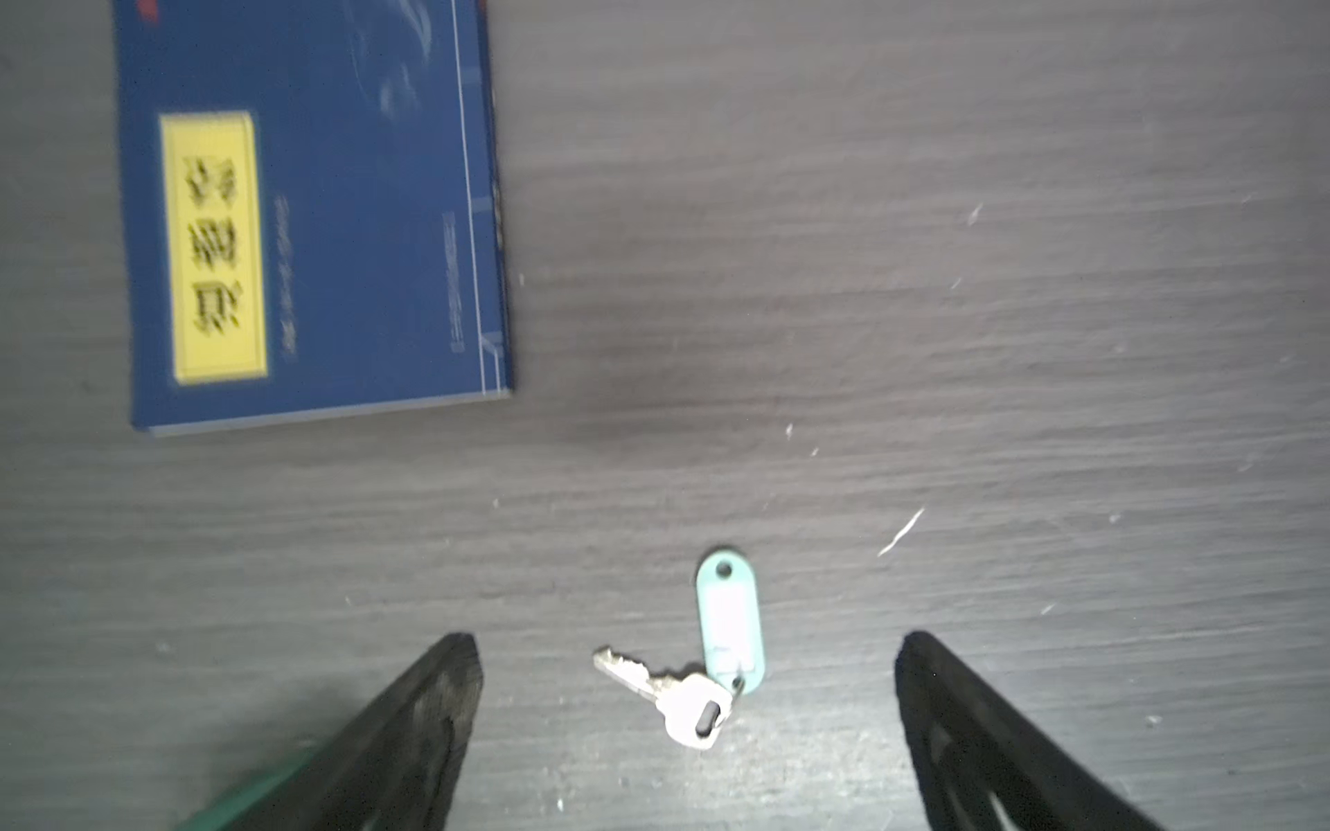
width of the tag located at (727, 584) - 0.9 inches.
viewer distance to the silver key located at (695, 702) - 6.9 inches.
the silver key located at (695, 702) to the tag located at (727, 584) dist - 1.7 inches.
